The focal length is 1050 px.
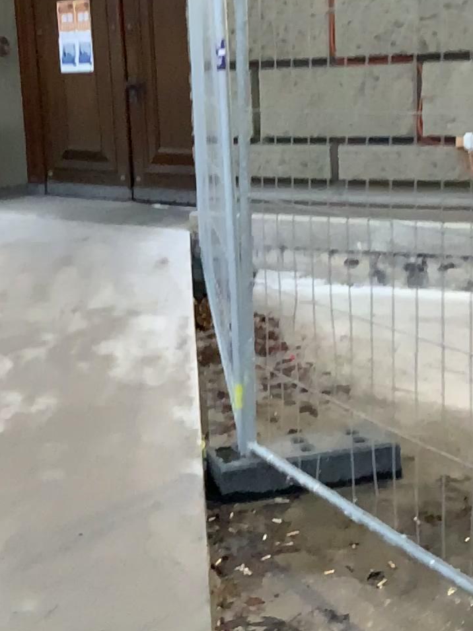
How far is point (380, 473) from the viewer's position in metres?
3.29

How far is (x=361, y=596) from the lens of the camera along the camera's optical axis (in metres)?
3.03

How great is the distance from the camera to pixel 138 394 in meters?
4.44

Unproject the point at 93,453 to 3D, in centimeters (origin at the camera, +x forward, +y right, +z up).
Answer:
(388, -52, -50)

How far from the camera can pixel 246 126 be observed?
3.50m

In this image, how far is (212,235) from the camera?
12.2 feet

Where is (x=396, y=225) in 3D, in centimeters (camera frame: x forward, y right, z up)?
(285, 43, 24)

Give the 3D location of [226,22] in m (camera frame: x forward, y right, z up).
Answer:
(3.46, -0.03, 0.98)

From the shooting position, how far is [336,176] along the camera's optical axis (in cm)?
305

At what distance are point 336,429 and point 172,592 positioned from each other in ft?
3.24

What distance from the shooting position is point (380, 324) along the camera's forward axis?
9.79 feet

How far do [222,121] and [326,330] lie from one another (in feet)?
2.77

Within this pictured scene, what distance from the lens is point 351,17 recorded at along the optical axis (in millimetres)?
2866

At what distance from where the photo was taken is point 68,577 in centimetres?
306
